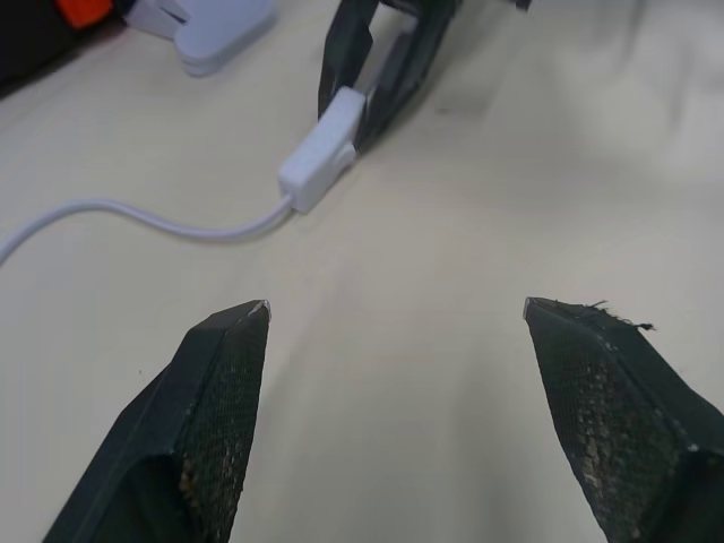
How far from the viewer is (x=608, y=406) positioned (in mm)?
69

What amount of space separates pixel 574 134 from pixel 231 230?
16.4 centimetres

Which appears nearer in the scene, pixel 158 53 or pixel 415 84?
pixel 415 84

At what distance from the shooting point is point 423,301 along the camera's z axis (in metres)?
0.170

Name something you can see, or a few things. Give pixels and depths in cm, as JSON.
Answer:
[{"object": "switch", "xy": [324, 154], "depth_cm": 19.2}]

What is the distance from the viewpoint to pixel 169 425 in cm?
6.0

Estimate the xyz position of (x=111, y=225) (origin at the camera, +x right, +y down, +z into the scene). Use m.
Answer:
(-0.120, -0.023, 0.212)

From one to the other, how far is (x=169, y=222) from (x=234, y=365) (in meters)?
0.151

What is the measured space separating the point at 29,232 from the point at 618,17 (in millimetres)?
334

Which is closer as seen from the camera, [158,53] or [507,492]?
[507,492]

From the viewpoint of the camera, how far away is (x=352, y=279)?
0.591 feet

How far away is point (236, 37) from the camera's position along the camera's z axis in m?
0.273

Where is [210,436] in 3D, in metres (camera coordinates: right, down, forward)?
(-0.022, 0.024, 0.066)

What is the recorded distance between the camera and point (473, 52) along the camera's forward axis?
24.6 centimetres

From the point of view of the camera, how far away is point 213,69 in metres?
0.271

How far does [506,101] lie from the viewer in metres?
0.224

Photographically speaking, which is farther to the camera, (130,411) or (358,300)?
(358,300)
